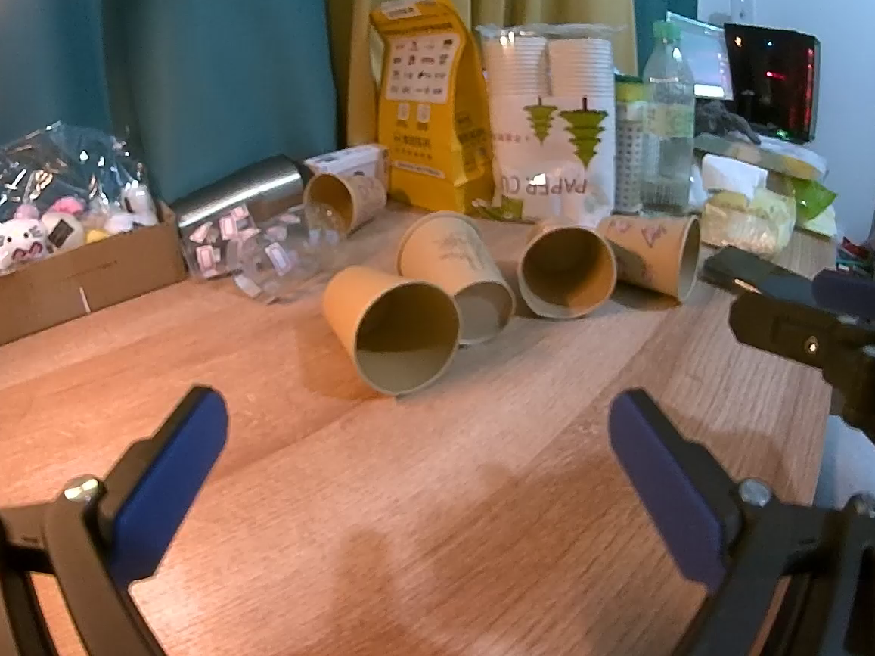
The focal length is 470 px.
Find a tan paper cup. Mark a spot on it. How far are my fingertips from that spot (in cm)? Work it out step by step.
Where the fingertips would meet: at (412, 385), depth ≈ 13.1 cm
Tan paper cup: at (440, 250), depth ≈ 31.6 cm
Ahead = object depth - fingertip depth = 31.6 - 13.1 = 18.5 cm
Right of the fingertips ≈ 1.9 cm
Down from the fingertips ≈ -4.5 cm
Distance = √(ahead² + right² + down²) = √(18.5² + 1.9² + (-4.5)²) = 19.1 cm
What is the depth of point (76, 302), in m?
0.35
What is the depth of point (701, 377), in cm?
25.3
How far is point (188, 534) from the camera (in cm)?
17.0
